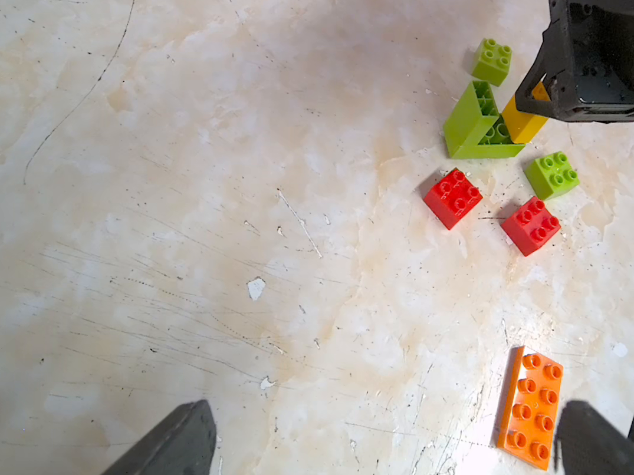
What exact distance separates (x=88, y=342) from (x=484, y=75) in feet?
1.202

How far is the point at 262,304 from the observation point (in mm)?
269

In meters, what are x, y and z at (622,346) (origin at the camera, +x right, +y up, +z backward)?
(0.236, -0.079, -0.280)

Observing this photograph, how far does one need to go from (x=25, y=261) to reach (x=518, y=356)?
0.319 m

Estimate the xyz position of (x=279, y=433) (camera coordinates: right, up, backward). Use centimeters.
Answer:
(-1.9, -10.5, -24.5)

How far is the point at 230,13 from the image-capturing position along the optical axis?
35.0 centimetres

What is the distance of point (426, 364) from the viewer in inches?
10.38

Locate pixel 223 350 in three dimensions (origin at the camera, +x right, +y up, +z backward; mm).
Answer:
(-54, -63, -258)

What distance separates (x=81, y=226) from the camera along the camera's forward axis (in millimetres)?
276

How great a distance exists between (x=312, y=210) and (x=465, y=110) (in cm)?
13.9

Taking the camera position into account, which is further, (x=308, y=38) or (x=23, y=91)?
(x=308, y=38)

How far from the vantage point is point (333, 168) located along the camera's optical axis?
30.7 centimetres

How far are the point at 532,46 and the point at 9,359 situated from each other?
48.8 centimetres

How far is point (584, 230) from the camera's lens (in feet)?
1.022

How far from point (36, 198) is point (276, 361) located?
180mm

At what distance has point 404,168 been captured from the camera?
314mm

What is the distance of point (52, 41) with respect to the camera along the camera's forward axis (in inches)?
12.61

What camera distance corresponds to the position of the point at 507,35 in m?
0.384

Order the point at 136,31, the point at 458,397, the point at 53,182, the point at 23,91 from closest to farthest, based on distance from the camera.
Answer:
the point at 458,397
the point at 53,182
the point at 23,91
the point at 136,31

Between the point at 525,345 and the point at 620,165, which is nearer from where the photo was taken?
the point at 525,345

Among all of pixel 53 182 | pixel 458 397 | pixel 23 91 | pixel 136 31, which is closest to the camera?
pixel 458 397

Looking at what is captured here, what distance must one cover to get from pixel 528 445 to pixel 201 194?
0.871 ft

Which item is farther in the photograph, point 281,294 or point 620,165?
point 620,165
